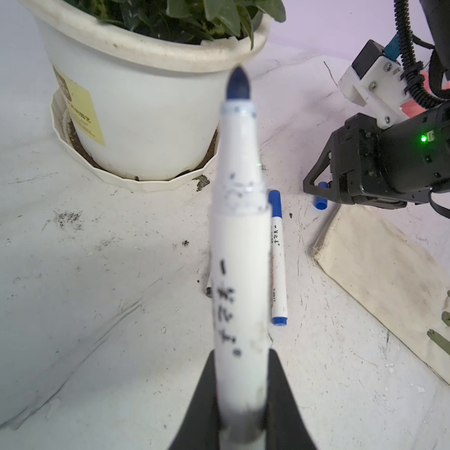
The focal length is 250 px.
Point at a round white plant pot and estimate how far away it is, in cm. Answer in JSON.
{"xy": [142, 88], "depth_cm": 15.4}
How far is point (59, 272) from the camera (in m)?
0.196
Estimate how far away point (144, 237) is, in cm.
22.9
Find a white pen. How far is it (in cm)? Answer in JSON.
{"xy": [279, 310], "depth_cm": 22.7}
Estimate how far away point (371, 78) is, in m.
0.242
